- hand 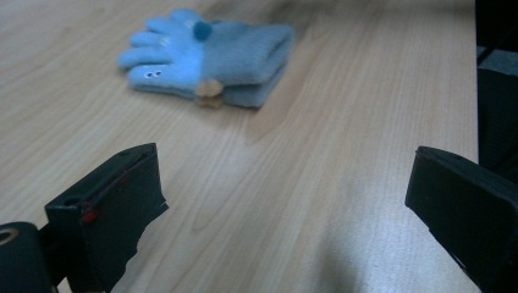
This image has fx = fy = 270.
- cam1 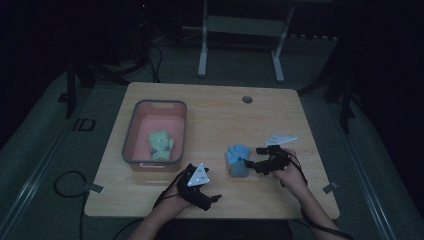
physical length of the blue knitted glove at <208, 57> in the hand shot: 4.9 inches.
